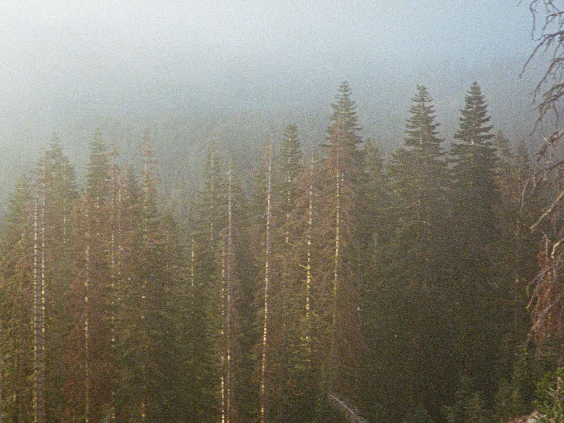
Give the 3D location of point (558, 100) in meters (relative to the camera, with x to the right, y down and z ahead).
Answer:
(6.02, -2.55, 16.16)

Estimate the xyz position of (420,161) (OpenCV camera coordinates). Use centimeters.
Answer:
(819, -319, 4341)

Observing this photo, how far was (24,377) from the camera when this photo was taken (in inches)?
1065

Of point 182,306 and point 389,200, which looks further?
point 389,200

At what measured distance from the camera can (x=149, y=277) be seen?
31311 millimetres

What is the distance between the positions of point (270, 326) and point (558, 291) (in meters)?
17.4

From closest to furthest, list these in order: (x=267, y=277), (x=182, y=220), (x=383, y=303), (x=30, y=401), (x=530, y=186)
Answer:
1. (x=530, y=186)
2. (x=30, y=401)
3. (x=267, y=277)
4. (x=383, y=303)
5. (x=182, y=220)

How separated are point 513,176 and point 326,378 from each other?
79.4 ft

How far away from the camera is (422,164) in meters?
43.3

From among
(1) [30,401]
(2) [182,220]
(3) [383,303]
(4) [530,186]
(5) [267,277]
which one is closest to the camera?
(4) [530,186]

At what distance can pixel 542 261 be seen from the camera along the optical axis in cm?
1721

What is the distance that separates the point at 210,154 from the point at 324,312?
63.6 ft

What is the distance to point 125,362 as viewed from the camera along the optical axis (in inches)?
1163

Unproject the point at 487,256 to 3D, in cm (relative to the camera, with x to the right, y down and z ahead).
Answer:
(1166, 262, 4219)

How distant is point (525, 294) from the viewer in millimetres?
39966

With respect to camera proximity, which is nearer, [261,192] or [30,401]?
[30,401]

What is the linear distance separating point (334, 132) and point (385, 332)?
463 inches

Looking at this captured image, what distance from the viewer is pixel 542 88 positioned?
16.9 m

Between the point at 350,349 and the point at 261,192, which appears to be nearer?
the point at 350,349

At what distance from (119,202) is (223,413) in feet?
37.1

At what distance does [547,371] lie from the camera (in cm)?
2330

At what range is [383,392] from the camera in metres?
37.4

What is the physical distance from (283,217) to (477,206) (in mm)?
12348
